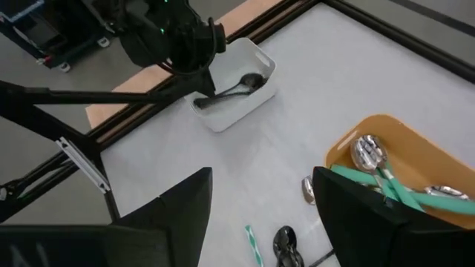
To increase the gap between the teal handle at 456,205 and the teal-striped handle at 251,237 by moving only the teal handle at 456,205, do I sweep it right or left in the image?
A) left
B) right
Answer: B)
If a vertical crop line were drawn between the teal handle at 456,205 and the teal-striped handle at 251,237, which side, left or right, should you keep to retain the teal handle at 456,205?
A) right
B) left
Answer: A)
